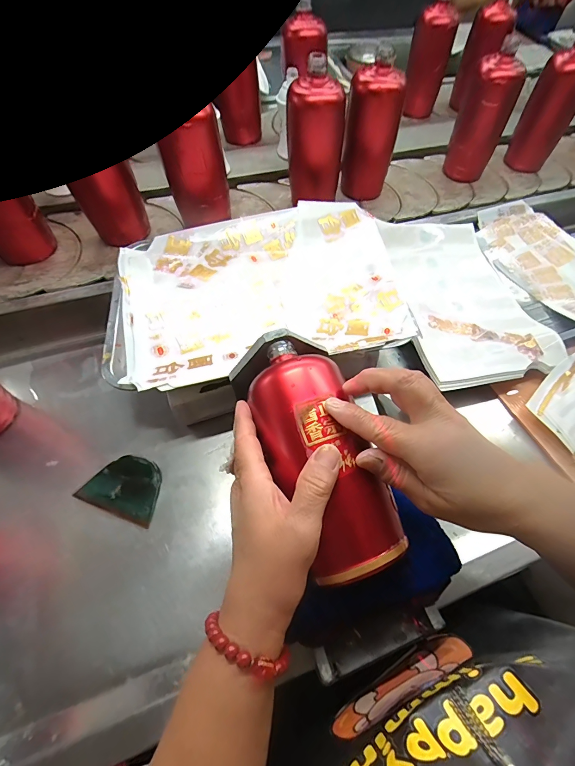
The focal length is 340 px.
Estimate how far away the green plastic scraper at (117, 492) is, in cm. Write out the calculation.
Edges: (73, 493), (149, 526)
Physical size ≈ 8.5 cm
Size in pixels = √((149 − 73)² + (526 − 493)²) = 83 px
Distance = focal length × physical size ÷ size in pixels = 340 × 8.5 ÷ 83 = 34.8 cm
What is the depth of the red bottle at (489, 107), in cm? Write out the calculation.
Edges: (509, 51), (455, 181)
Physical size ≈ 25.2 cm
Size in pixels = √((509 − 455)² + (181 − 51)²) = 141 px
Distance = focal length × physical size ÷ size in pixels = 340 × 25.2 ÷ 141 = 60.8 cm
